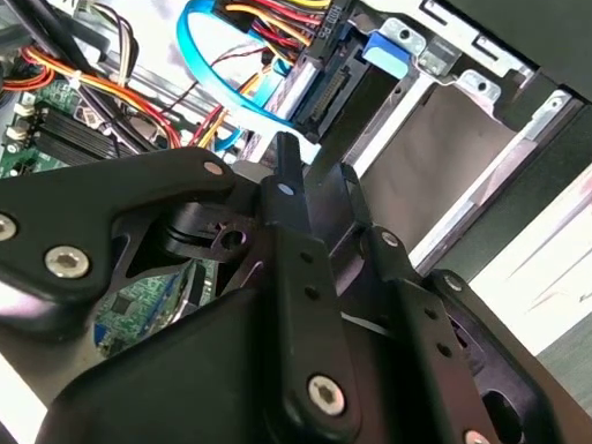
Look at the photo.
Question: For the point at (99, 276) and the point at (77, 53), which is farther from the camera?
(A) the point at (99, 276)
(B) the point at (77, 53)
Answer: (B) the point at (77, 53)

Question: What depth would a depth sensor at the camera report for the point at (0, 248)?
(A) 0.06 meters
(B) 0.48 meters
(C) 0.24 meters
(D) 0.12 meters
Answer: (A) 0.06 meters

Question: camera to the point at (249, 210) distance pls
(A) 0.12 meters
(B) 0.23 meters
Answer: (A) 0.12 meters

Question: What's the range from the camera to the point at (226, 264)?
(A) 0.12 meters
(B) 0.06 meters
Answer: (A) 0.12 meters

